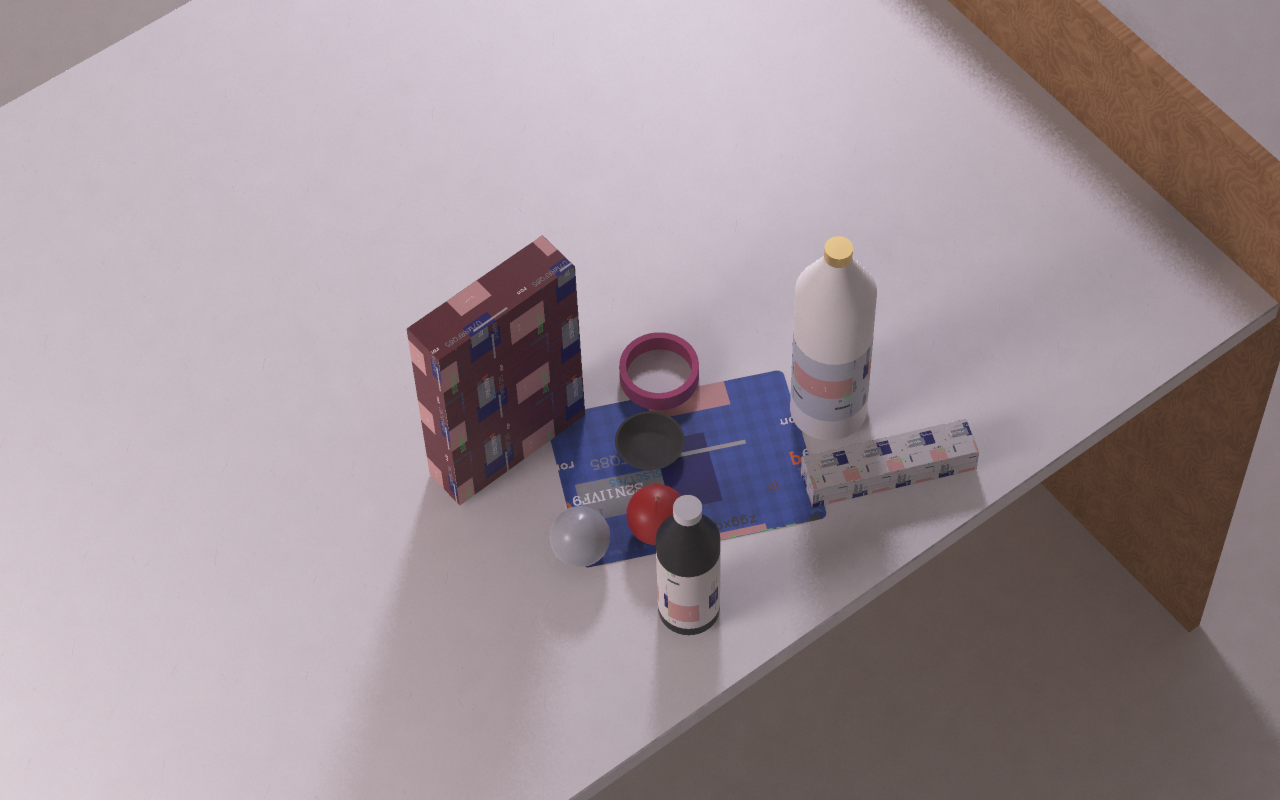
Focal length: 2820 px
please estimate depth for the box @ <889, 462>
10.3 feet
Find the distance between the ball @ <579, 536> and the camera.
10.1 feet
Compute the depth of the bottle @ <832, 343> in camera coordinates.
10.0 feet
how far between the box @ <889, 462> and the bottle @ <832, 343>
0.6 feet
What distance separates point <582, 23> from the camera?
11.6 feet
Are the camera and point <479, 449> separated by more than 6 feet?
yes
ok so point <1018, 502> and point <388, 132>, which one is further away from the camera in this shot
point <1018, 502>
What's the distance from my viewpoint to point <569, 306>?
10.0 feet
